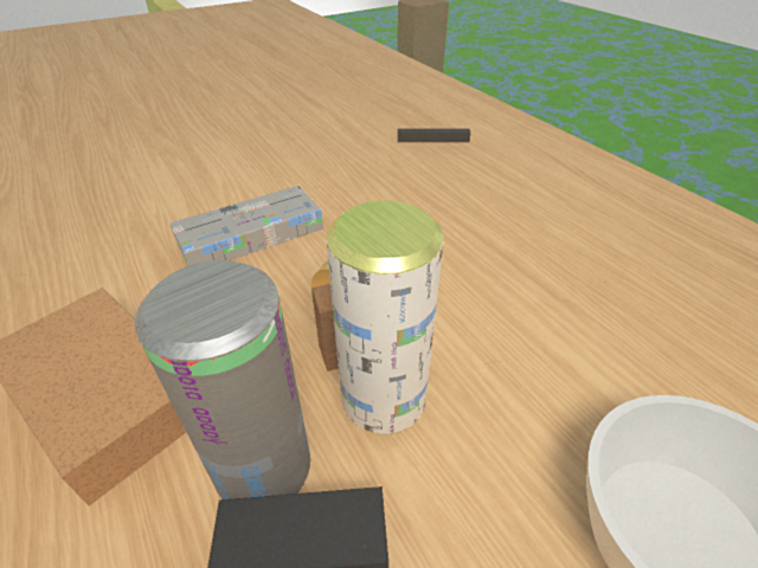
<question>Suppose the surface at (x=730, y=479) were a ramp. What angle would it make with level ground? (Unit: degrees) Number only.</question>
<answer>70</answer>
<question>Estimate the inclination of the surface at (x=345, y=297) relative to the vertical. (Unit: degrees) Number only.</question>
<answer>0</answer>
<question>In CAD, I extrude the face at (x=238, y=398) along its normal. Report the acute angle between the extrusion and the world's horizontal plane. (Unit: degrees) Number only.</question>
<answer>0</answer>
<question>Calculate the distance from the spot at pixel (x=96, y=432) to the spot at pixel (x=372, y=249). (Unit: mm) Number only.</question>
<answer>178</answer>
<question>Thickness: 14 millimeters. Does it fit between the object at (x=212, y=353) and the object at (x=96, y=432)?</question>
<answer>Yep.</answer>
